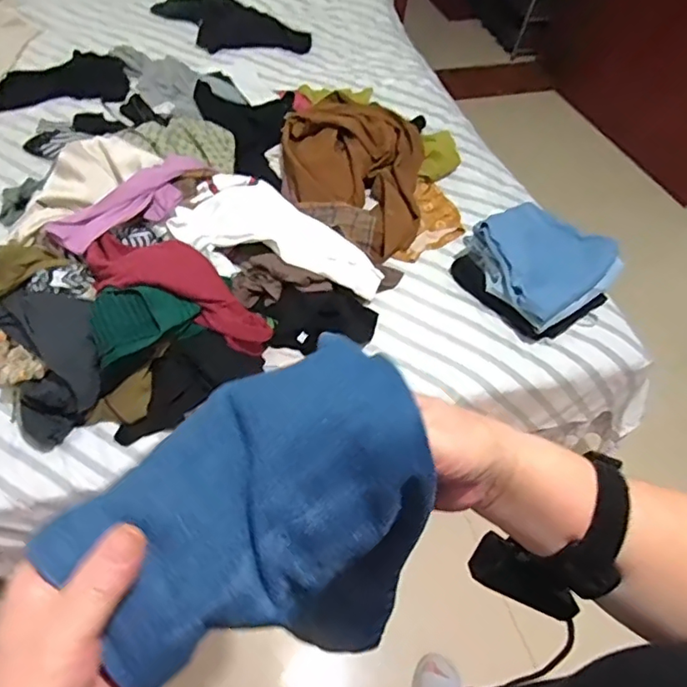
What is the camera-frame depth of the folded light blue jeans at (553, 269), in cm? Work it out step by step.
Opposite edges: (489, 215), (591, 301)
Physical span across the line of sight: about 28.7 cm
Span in pixels = sqrt((591 - 489)^2 + (301 - 215)^2) = 133 px
Focal length: about 550 px
Depth = focal length * physical span / span in pixels = 550 * 28.7 / 133 = 118.7 cm
